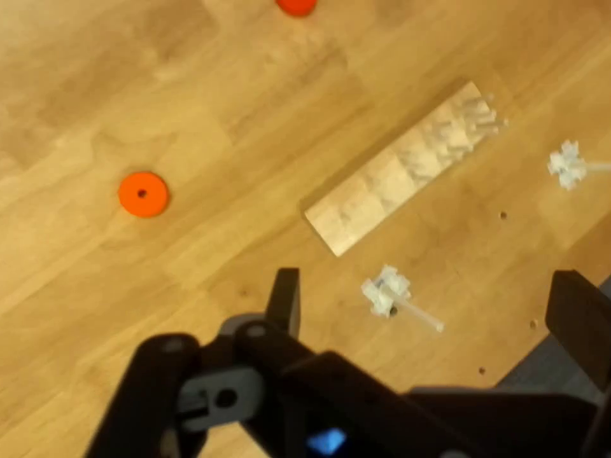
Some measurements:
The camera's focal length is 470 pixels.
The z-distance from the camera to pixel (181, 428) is 9.9 centimetres.
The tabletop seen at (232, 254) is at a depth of 42.1 centimetres.
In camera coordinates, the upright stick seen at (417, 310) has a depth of 46.9 centimetres.
